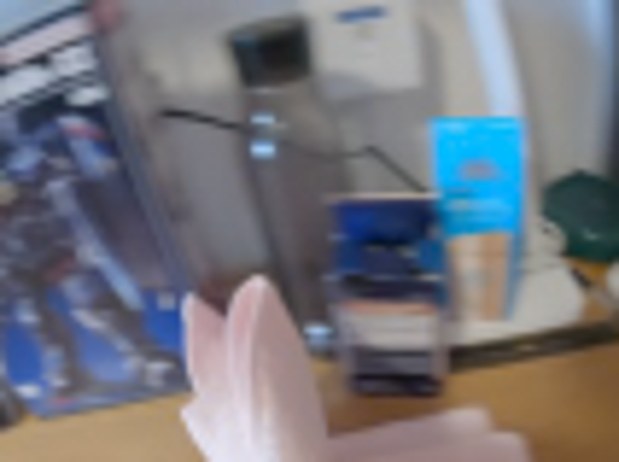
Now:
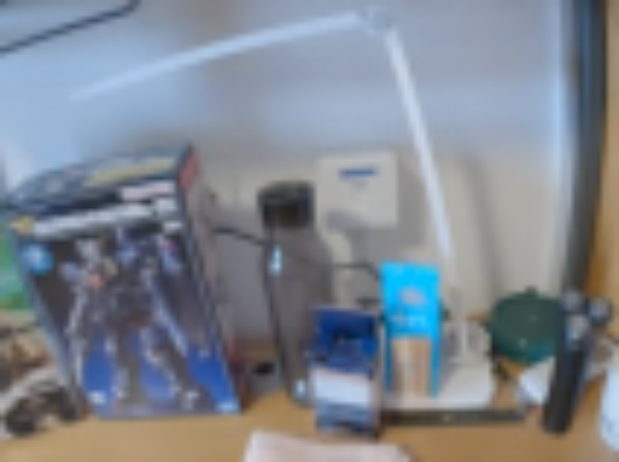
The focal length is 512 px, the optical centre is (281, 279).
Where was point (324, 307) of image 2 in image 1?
[350, 197]
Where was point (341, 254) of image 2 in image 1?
[341, 141]
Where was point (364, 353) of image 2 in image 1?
[423, 264]
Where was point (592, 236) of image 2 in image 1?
out of view
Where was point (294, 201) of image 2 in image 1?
[285, 35]
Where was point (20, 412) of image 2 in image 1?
out of view
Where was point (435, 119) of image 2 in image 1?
out of view
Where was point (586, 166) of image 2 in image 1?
out of view
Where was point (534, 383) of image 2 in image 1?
out of view
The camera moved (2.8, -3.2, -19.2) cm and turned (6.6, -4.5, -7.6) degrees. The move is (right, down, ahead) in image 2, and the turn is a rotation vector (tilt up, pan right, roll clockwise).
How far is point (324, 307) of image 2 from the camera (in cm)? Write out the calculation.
Same point in image 1: (350, 197)
Lens distortion: small
Without the rotation = (350, 197) rotated by (-6.6, 4.5, 7.6) degrees = (397, 268)
Disparity in x = 397 - 324 = 73 px
Pixels from centre = 397 - 281 = 116 px
Depth = (focal length · move right - pixels from centre · move ahead) / disparity = (512 · 2.8 - 116 · (-19.2)) / 73 = (1433.6 - (-2227.2)) / 73 = 3660.8 / 73 = 50.1 cm
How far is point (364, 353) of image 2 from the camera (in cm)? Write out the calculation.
Same point in image 1: (423, 264)
Lens distortion: small
Without the rotation = (423, 264) rotated by (-6.6, 4.5, 7.6) degrees = (465, 346)
Disparity in x = 465 - 364 = 101 px
Pixels from centre = 465 - 281 = 184 px
Depth = (focal length · move right - pixels from centre · move ahead) / disparity = (512 · 2.8 - 184 · (-19.2)) / 101 = (1433.6 - (-3532.8)) / 101 = 4966.4 / 101 = 49.2 cm
